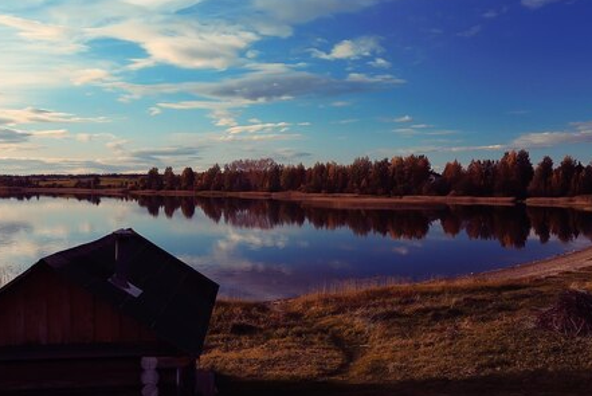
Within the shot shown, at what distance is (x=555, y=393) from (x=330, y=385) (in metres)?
5.25

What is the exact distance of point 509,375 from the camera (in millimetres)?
14121

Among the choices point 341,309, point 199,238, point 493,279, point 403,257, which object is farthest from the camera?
point 199,238

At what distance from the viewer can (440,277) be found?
132 ft

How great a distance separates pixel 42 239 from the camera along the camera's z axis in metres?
58.3

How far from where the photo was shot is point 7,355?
32.2ft

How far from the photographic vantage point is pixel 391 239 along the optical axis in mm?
62915

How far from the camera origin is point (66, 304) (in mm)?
10128

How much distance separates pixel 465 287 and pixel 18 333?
23.6 meters

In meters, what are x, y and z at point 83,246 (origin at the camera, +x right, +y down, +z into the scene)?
(-4.78, 1.10, 12.74)

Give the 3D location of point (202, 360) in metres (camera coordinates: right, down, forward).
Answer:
(-2.99, 5.18, 17.78)

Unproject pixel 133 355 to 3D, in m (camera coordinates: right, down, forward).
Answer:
(-2.91, 2.82, 10.03)

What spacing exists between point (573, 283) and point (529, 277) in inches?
194

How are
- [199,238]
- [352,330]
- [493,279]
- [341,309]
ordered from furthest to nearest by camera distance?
[199,238], [493,279], [341,309], [352,330]

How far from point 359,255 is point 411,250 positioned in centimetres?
676

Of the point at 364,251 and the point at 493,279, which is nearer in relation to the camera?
the point at 493,279

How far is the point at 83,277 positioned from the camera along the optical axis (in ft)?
34.0

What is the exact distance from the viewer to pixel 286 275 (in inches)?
1614

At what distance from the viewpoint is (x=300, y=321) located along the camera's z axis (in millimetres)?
24598

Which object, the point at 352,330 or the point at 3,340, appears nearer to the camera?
the point at 3,340

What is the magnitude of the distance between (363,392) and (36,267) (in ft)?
25.9

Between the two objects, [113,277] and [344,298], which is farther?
[344,298]

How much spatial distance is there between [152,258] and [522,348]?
427 inches
